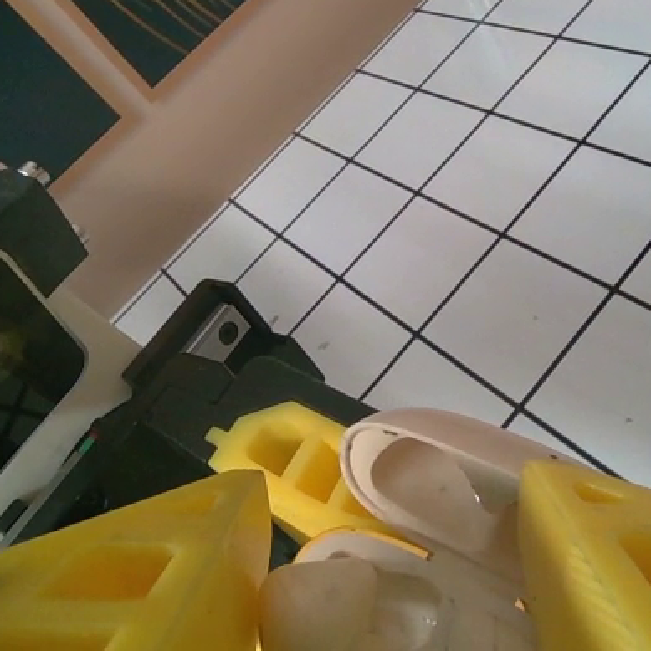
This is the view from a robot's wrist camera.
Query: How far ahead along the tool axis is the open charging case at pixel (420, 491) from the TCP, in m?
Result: 0.009
